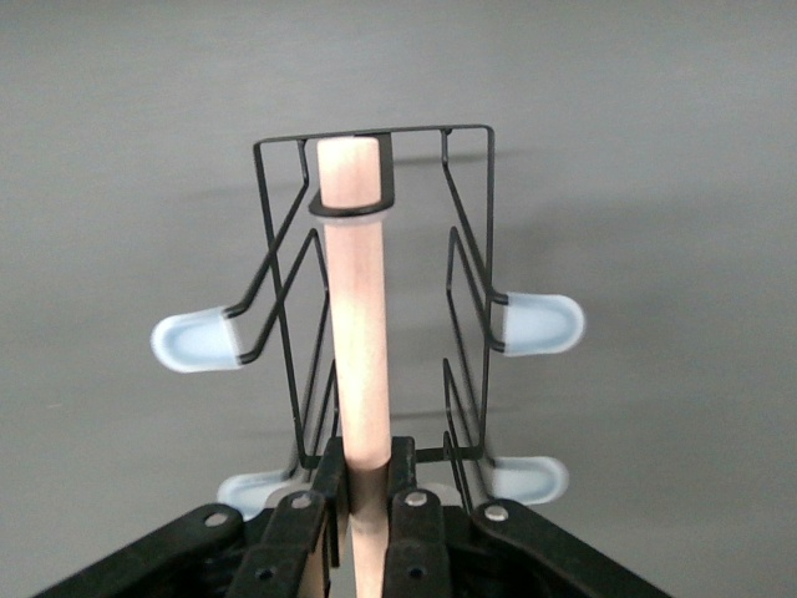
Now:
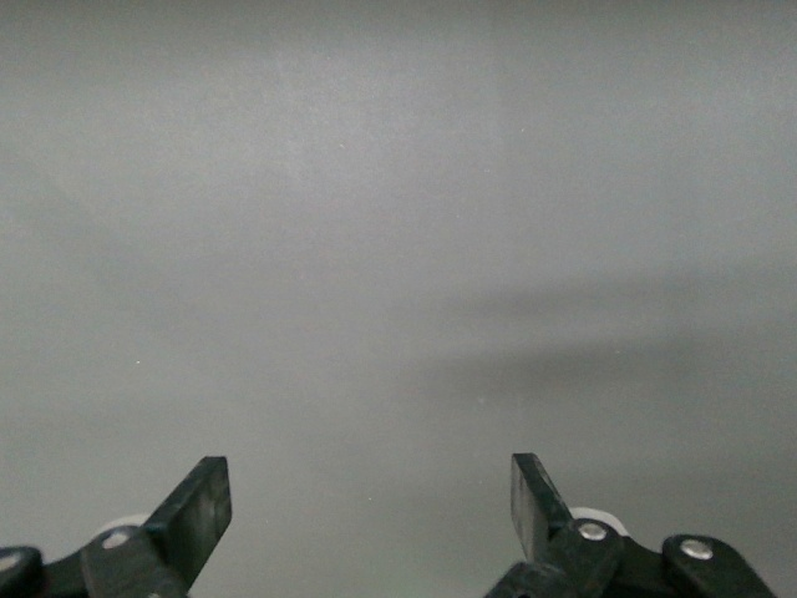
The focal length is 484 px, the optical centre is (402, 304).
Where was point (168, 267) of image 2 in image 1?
[80, 291]
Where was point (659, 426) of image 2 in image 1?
[677, 455]
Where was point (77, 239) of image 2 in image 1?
out of view
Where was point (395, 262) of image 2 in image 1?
hidden
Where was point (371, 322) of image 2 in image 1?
hidden
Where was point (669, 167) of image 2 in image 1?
[705, 155]
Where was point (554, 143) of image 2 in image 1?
[564, 127]
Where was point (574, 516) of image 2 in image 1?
on the gripper
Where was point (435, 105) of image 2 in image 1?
[411, 78]
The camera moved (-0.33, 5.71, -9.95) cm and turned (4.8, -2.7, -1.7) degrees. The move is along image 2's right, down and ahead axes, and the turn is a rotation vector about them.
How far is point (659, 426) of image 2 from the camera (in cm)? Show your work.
Match in image 1: (677, 455)
Lens distortion: small
Corrected for the turn = (677, 455) rotated by (-4.8, 2.7, 1.7) degrees = (712, 515)
Disparity in y = 515 - 426 = 89 px
Pixels from centre = 515 - 304 = 211 px
Depth = (focal length · move down - pixels from centre · move ahead) / disparity = (484 · 5.71 - 211 · (-9.95)) / 89 = (2763.64 - (-2099.45)) / 89 = 4863.09 / 89 = 54.6 cm
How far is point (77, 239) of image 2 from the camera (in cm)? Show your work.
Match in image 1: out of view, so can't triangulate
Depth ≈ 53.0 cm
